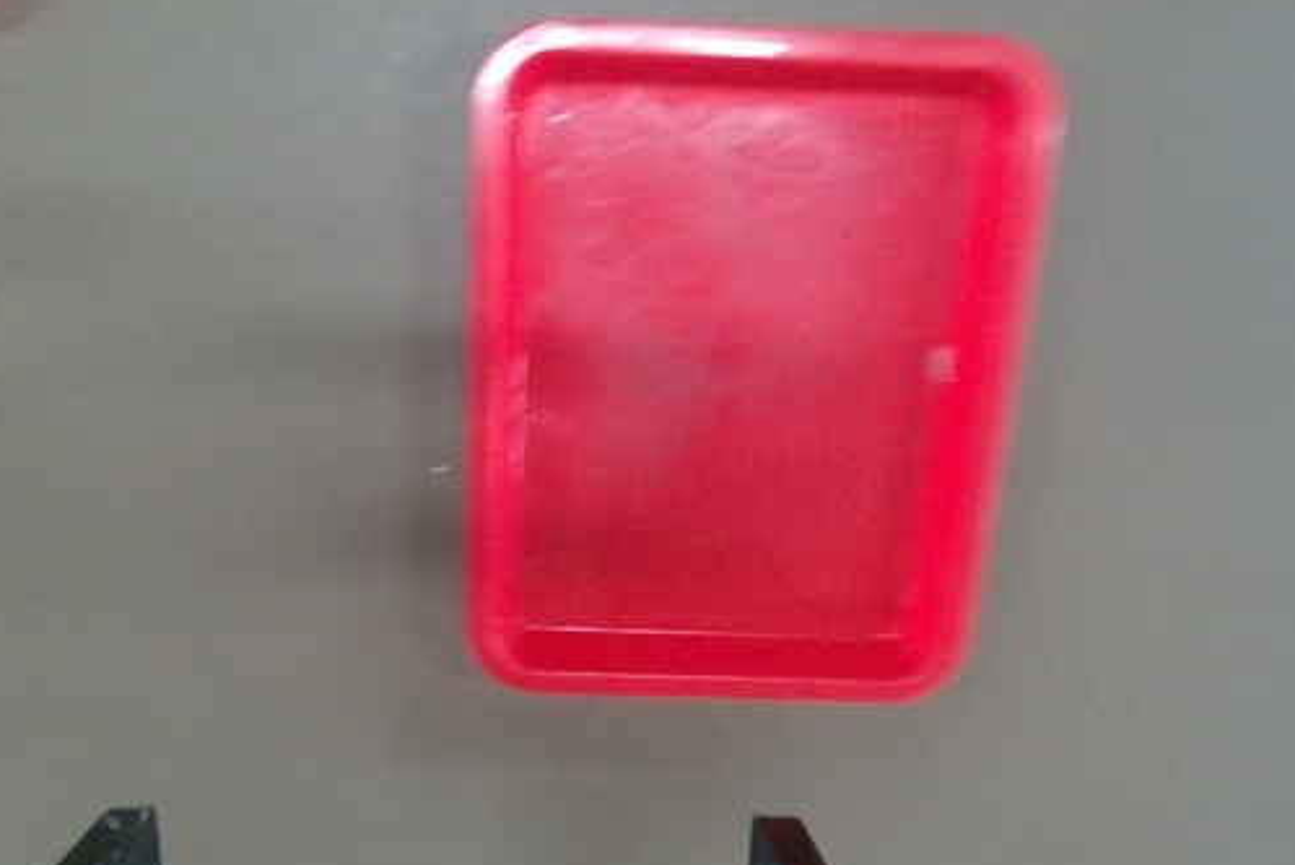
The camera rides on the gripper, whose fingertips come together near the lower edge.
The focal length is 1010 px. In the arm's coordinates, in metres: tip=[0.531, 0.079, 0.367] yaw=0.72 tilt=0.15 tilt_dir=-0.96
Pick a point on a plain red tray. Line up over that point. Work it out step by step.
Plain red tray: pixel (751, 292)
Spot straight below the gripper: (513, 399)
Gap right in the image ~ 0.119 m
Gap up in the image ~ 0.054 m
Image right, in the arm's axes = (cos(yaw), sin(yaw)) = (cos(0.72), sin(0.72)) = (0.752, 0.659)
Image up, in the arm's axes = (-sin(yaw), cos(yaw)) = (-0.659, 0.752)
Move = gap right * image right + gap up * image up = 0.119 * (0.752, 0.659) + 0.054 * (-0.659, 0.752) = (0.054, 0.119) m
Target = tip + move = (0.531, 0.079) + (0.054, 0.119) = (0.585, 0.198) m
Distance to move = sqrt(0.054**2 + 0.119**2) = 0.131 m
Lined up already (within 0.02 m)? 0.131 >= 0.02, so no
